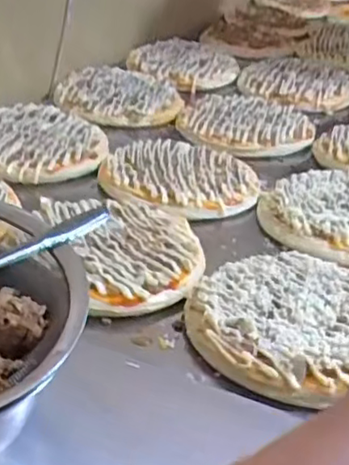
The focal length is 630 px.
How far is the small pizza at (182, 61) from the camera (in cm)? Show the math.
Opposite edges: (134, 48), (233, 83)
Real size ≈ 18.5 cm
Apparent size = √((233 − 134)² + (83 − 48)²) = 105 px
Depth = focal length × real size / apparent size = 630 × 18.5 / 105 = 111.0 cm
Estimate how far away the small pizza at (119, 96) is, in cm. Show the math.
Opposite edges: (57, 83), (178, 114)
Real size ≈ 19.4 cm
Apparent size = √((178 − 57)² + (114 − 83)²) = 125 px
Depth = focal length × real size / apparent size = 630 × 19.4 / 125 = 97.8 cm
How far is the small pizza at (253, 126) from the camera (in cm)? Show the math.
Opposite edges: (185, 107), (309, 146)
Real size ≈ 19.2 cm
Apparent size = √((309 − 185)² + (146 − 107)²) = 130 px
Depth = focal length × real size / apparent size = 630 × 19.2 / 130 = 93.0 cm
